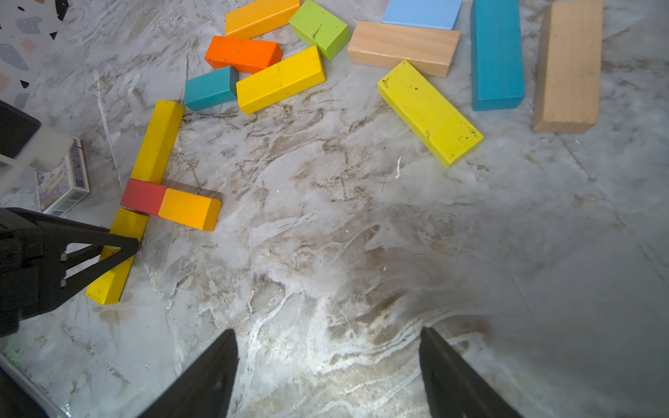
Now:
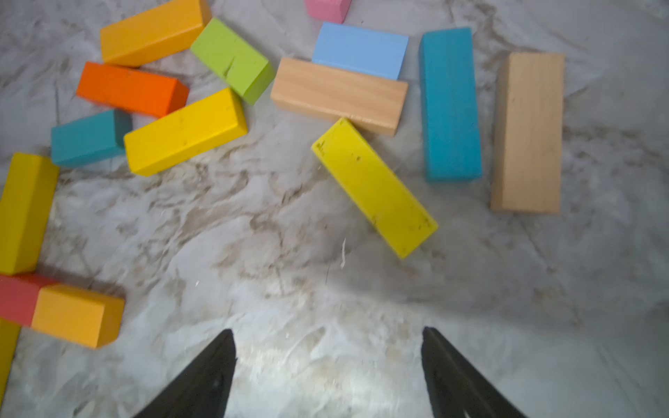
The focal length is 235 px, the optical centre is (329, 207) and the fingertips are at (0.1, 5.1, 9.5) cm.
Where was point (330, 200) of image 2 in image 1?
[389, 128]
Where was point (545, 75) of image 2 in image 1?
[585, 16]
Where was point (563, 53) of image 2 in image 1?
[604, 2]
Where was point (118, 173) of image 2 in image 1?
[225, 114]
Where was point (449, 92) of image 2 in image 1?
[496, 35]
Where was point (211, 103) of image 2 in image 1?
[301, 57]
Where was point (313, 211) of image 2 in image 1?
[375, 136]
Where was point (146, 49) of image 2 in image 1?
[256, 24]
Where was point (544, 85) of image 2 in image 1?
[584, 23]
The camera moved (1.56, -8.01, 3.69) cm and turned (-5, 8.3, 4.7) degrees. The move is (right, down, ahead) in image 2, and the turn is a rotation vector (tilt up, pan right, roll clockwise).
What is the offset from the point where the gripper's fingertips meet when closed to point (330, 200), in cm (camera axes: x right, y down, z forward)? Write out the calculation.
Match in image 1: (389, 128)
Lens distortion: small
Corrected for the turn = (389, 128) rotated by (5, -8.3, -4.7) degrees = (348, 103)
Shift in y = 103 - 200 = -97 px
Pixels from centre = 103 - 207 = -104 px
Depth = (focal length * move down - pixels from centre * move ahead) / shift = (235 * (-8.01) - (-104) * 3.69) / (-97) = (-1882.35 - (-383.76)) / (-97) = -1498.59 / (-97) = 15.4 cm
Right of the camera = (x - centre x) * depth / focal length = (330 - 329) * 15.4 / 235 = 0.1 cm
Down from the camera = (y - centre y) * depth / focal length = (200 - 207) * 15.4 / 235 = -0.5 cm
From the fingertips = (right, down, depth) - fingertips = (0.1, -0.5, 15.4) - (0.1, 5.1, 9.5) = (0.0, -5.6, 5.9) cm
Would closing now pinch that exact spot? no
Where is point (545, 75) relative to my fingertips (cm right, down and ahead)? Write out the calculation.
Match in image 1: (585, 16)
Lens distortion: small
Corrected for the turn = (585, 16) rotated by (5, -8.3, -4.7) degrees = (520, -10)
Shift in y = -10 - 75 = -85 px
Pixels from centre = -10 - 207 = -217 px
Depth = (focal length * move down - pixels from centre * move ahead) / shift = (235 * (-8.01) - (-217) * 3.69) / (-85) = (-1882.35 - (-800.73)) / (-85) = -1081.62 / (-85) = 12.7 cm
Right of the camera ~ 11.7 cm
Down from the camera ~ -6.7 cm
From the fingertips = (right, down, depth) - fingertips = (11.7, -6.7, 12.7) - (0.1, 5.1, 9.5) = (11.6, -11.8, 3.2) cm
Would closing now pinch that exact spot? no
